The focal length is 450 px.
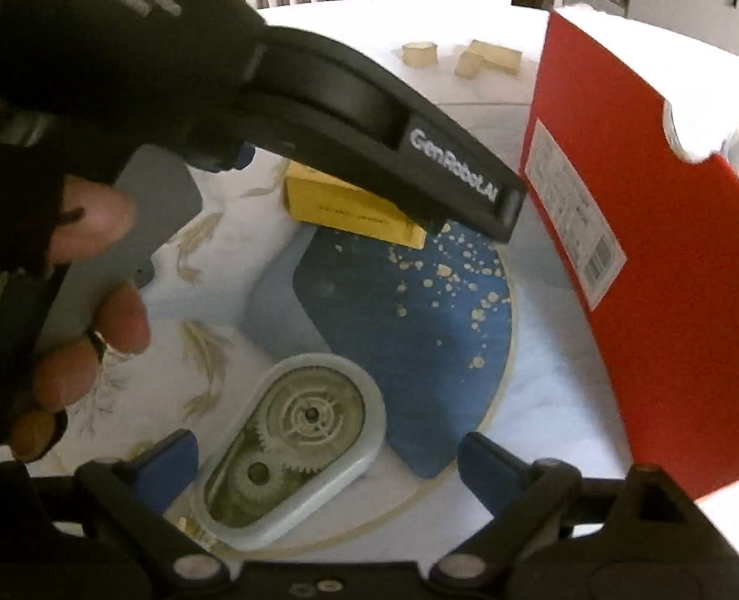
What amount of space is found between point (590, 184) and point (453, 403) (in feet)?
0.379

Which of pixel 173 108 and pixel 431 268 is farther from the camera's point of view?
pixel 431 268

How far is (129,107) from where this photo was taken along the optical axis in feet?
0.229

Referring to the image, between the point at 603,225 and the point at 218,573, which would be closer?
the point at 218,573

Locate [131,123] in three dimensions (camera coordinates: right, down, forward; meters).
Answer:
(-0.045, -0.035, 0.074)

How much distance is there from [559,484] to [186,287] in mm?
189

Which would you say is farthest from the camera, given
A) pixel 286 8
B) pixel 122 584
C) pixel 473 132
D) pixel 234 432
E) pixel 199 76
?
pixel 286 8

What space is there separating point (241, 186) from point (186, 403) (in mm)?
138

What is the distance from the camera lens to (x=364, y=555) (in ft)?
0.458

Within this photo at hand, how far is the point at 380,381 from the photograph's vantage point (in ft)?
0.591

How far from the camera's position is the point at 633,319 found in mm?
160

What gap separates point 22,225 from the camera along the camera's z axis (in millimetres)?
60

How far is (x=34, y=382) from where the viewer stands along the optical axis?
0.086 meters

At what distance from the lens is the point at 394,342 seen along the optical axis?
191mm

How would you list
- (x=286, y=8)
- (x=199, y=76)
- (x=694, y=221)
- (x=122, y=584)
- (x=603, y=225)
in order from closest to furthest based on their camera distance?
(x=122, y=584) → (x=199, y=76) → (x=694, y=221) → (x=603, y=225) → (x=286, y=8)

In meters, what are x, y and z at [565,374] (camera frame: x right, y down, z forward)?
(0.086, 0.031, 0.181)

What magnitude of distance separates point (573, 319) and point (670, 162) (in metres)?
0.093

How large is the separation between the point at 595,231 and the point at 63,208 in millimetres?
197

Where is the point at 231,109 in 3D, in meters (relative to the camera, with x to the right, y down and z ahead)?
(-0.027, -0.040, 0.084)

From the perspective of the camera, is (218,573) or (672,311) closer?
(218,573)

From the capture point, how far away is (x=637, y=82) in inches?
5.23

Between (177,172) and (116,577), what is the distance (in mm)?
91

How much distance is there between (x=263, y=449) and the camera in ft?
0.480
